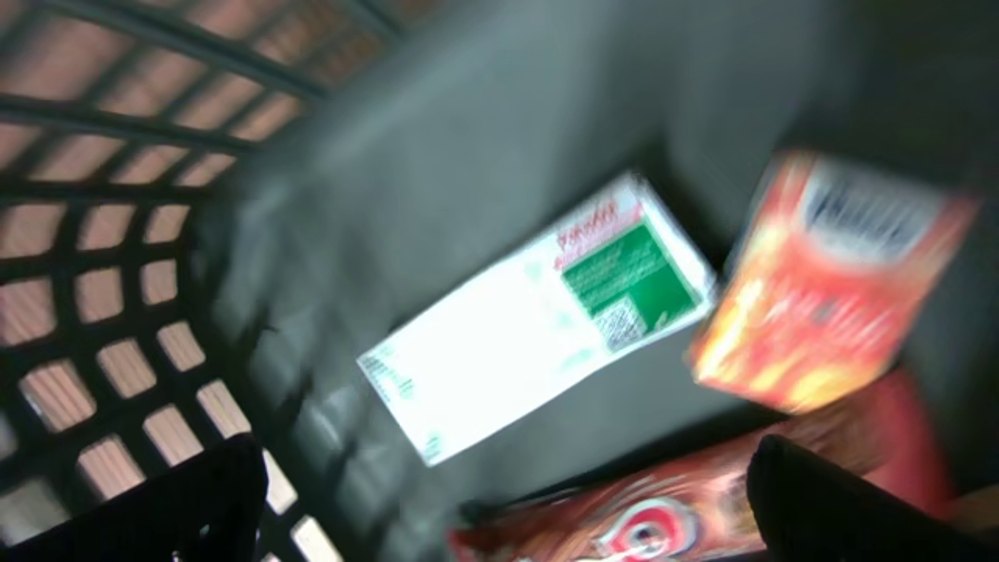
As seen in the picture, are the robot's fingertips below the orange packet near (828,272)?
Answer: yes
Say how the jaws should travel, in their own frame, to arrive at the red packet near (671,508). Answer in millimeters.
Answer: 59 mm right, 74 mm down, 51 mm forward
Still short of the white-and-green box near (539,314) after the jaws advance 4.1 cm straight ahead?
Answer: yes
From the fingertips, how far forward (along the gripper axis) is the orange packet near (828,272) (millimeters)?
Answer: 64 mm
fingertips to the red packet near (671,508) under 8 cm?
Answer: no
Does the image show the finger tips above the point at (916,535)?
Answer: yes
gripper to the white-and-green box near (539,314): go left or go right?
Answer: right
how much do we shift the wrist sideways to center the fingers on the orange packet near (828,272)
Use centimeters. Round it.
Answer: 10 cm right
